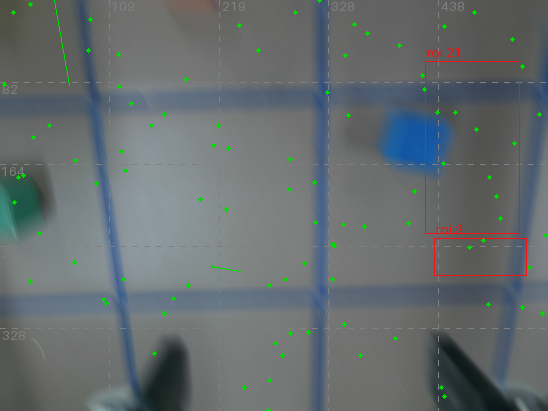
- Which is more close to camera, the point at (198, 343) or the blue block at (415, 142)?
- For the point at (198, 343) versus the blue block at (415, 142), closer to the camera is the blue block at (415, 142).
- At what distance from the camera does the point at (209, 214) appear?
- The distance from the camera to the point at (209, 214) is 46.3cm.
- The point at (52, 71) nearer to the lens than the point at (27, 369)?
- yes
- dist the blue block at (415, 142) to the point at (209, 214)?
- The point at (209, 214) lies at a distance from the blue block at (415, 142) of about 23.7cm.
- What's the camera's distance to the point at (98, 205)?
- From where the picture was taken, the point at (98, 205) is about 46.0cm away.
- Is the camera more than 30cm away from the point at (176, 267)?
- yes
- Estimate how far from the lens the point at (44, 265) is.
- Looking through the camera, the point at (44, 265) is about 48.0cm away.
